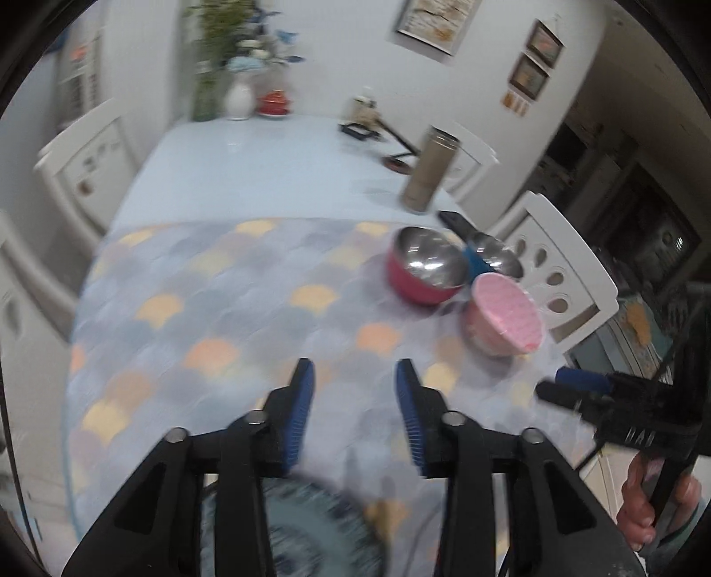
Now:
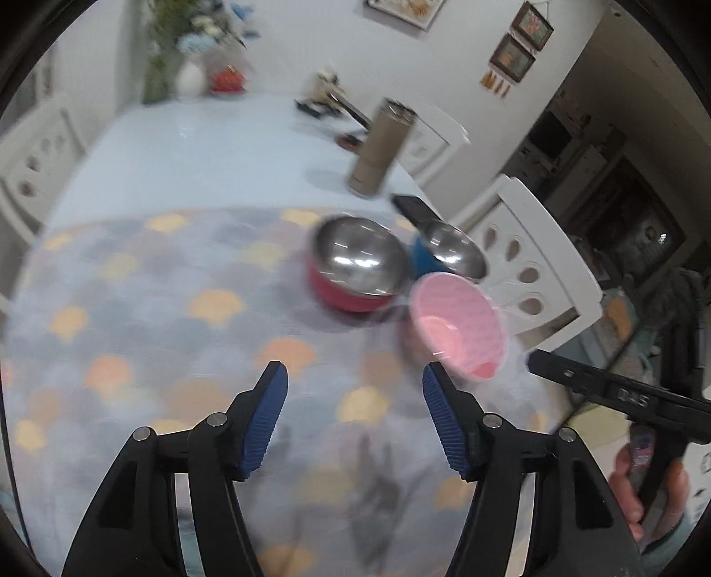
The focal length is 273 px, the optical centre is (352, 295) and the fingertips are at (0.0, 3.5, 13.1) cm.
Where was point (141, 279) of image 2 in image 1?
[237, 273]
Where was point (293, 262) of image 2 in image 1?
[372, 264]
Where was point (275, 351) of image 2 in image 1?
[367, 334]
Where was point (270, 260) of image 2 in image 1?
[353, 262]
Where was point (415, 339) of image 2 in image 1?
[474, 325]
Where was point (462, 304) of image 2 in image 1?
[505, 299]
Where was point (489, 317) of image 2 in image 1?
[528, 308]
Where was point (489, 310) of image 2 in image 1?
[527, 303]
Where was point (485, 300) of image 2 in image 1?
[523, 294]
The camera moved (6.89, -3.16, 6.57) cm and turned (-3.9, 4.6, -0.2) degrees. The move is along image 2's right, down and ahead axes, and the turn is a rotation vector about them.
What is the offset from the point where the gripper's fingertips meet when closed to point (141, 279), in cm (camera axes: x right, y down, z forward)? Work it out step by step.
Same point in image 1: (237, 273)
Lens distortion: too large to triangulate
Estimated depth ≈ 23.9 cm
Right of the camera ≈ -23.8 cm
Down from the camera ≈ -1.8 cm
From the fingertips = (right, down, depth) − fingertips = (-23.8, -1.8, 23.9) − (0.0, 3.5, 13.1) = (-23.8, -5.3, 10.8) cm
Between the fingers? no
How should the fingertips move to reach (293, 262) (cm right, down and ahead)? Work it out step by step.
Same point in image 1: (372, 264)
Lens distortion: small
With the camera's turn undone = (372, 264) rotated by (3.9, -4.6, 0.2) degrees = (350, 245)
Disparity in x = 350 − 293 = 57 px
Pixels from centre = 350 − 352 = -2 px
Depth = (focal length × move right − pixels from centre × move ahead) / disparity = (273 × 6.89 − (-2) × 6.57) / 57 = (1880.97 − (-13.14)) / 57 = 1894.11 / 57 = 33.2 cm
Right of the camera ≈ -7.3 cm
Down from the camera ≈ -4.2 cm
From the fingertips = (right, down, depth) − fingertips = (-7.3, -4.2, 33.2) − (0.0, 3.5, 13.1) = (-7.3, -7.7, 20.1) cm
Between the fingers? no
